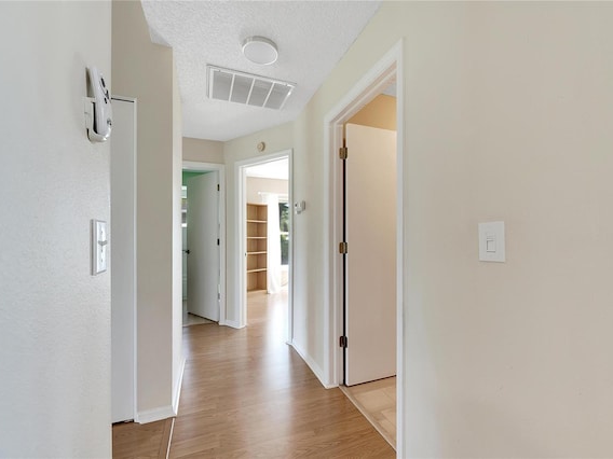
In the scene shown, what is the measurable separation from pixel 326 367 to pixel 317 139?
1838 mm

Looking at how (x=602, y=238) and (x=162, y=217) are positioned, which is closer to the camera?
(x=602, y=238)

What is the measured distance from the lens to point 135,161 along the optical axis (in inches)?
71.0

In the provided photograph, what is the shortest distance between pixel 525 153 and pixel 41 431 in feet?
3.90

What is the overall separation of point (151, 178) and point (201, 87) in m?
0.96

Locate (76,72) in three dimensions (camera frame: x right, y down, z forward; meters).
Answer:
(-0.47, -0.32, 0.60)

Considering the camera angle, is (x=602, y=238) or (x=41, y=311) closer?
(x=41, y=311)

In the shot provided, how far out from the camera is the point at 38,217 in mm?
450

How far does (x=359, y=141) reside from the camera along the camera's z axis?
2194mm

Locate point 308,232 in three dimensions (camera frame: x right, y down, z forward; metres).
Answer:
(0.02, 0.03, 2.66)

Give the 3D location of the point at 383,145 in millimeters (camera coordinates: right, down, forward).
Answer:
(618, -665, 2267)

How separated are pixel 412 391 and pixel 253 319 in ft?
10.2

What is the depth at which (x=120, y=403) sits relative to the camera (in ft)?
5.88

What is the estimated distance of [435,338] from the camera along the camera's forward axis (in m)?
1.12

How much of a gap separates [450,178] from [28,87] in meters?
1.13

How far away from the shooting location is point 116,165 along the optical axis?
1765 millimetres

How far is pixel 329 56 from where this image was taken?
1.93m

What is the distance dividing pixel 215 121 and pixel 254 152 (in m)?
0.57

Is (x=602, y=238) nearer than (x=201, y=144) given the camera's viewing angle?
Yes

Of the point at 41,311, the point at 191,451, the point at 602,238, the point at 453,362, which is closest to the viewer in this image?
the point at 41,311

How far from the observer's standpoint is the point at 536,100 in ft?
2.48

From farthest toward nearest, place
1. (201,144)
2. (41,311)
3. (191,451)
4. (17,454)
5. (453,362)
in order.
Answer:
(201,144), (191,451), (453,362), (41,311), (17,454)

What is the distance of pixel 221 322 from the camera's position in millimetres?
3674
